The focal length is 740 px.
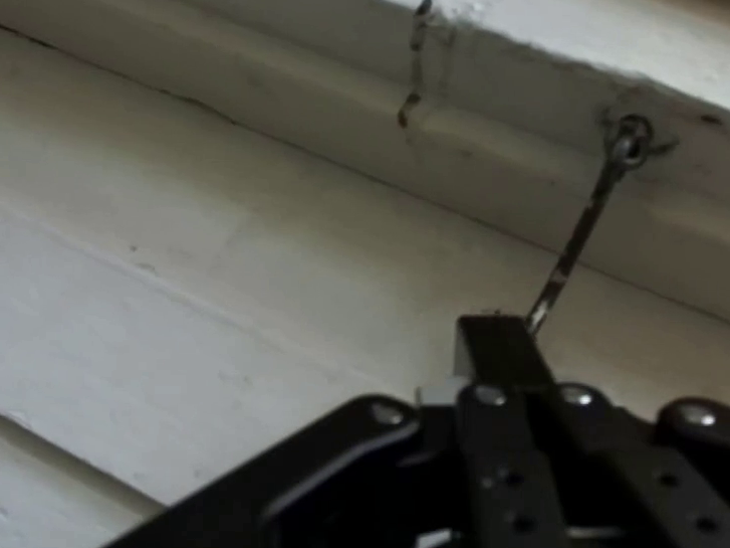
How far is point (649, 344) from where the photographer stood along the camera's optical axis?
20.6 centimetres

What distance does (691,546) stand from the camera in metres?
0.084

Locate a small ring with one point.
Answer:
(630, 137)

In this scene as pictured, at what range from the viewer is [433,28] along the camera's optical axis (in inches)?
7.35

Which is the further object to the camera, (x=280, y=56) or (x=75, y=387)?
(x=280, y=56)

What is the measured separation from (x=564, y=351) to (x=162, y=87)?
0.155 metres

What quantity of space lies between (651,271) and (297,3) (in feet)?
0.400

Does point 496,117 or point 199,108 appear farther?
point 199,108

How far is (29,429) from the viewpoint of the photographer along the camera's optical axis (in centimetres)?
18.9

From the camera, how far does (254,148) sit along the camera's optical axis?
23.8 cm

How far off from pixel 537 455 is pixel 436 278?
0.115m

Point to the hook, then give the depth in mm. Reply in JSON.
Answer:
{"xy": [581, 233], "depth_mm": 182}

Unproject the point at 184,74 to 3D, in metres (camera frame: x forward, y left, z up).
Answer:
(0.235, 0.058, 0.064)

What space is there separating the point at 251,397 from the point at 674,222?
0.118m

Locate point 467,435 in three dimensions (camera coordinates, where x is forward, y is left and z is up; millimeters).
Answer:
(114, -16, -25)

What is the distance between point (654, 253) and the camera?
201 millimetres

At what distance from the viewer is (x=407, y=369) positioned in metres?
0.199

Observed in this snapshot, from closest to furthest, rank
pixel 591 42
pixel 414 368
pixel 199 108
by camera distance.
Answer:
1. pixel 591 42
2. pixel 414 368
3. pixel 199 108

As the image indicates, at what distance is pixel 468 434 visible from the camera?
4.48 inches
